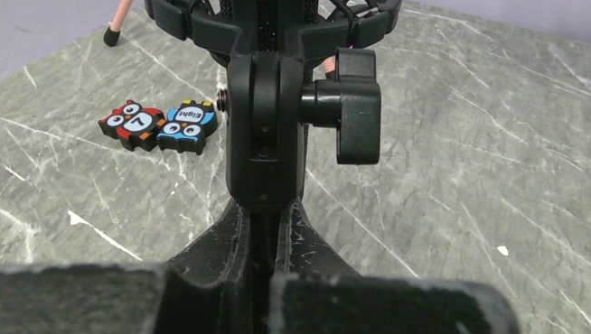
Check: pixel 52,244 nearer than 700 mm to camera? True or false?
True

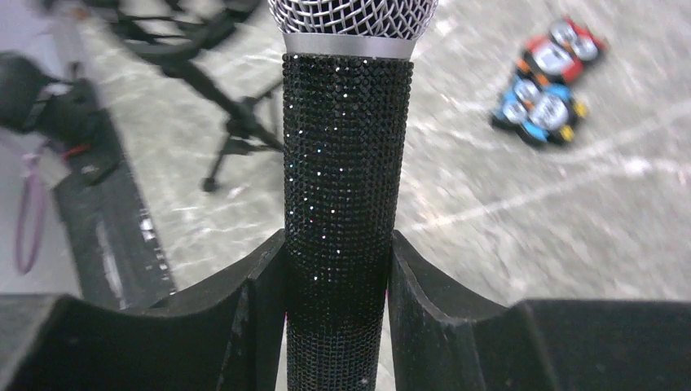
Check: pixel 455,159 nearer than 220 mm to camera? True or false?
False

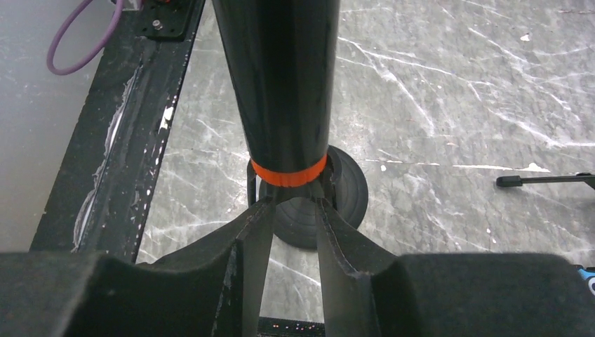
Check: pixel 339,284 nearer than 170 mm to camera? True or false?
True

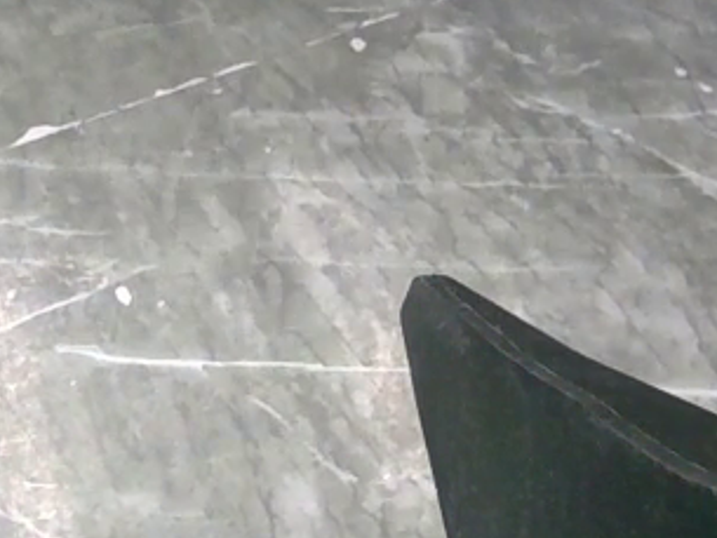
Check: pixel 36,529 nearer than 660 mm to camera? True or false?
True

